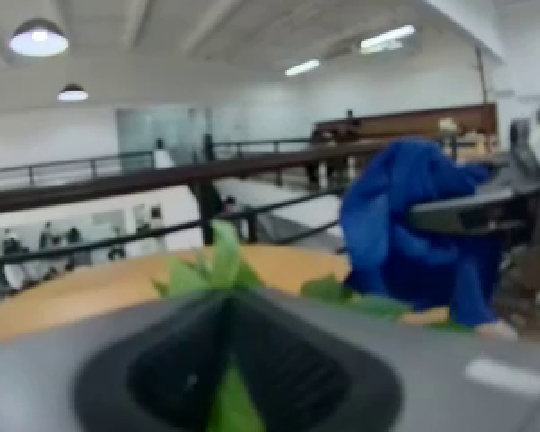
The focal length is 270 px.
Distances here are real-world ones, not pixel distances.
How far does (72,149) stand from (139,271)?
19.691 ft

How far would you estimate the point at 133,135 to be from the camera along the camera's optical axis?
5.855 metres

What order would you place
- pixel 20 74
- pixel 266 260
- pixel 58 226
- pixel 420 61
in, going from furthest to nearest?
pixel 58 226
pixel 420 61
pixel 20 74
pixel 266 260

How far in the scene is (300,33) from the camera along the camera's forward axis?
5286mm

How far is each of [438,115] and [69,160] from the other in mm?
8280

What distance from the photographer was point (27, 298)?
1.743 ft

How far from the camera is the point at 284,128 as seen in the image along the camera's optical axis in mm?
7881

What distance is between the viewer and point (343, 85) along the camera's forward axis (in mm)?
6608

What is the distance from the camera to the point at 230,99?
6.751 metres

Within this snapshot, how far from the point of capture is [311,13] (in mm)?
4293

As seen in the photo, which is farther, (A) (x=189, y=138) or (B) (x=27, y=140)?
(A) (x=189, y=138)

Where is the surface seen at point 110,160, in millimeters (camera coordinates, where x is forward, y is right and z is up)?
(5462, -3670, 1176)

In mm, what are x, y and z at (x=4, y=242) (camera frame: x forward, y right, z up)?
(4897, -6398, -1045)

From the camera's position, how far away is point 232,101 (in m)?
6.795

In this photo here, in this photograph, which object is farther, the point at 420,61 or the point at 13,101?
the point at 420,61

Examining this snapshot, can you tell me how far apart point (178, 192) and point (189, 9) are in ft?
11.715

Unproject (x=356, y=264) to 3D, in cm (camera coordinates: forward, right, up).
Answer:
(23.6, 7.3, -4.2)

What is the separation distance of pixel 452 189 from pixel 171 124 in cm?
709.5

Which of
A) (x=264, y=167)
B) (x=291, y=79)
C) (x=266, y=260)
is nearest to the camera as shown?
(x=266, y=260)

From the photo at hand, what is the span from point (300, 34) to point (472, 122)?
4239 mm

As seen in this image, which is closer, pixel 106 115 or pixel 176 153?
pixel 106 115

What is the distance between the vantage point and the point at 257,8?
4005mm

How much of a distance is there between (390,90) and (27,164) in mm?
8578
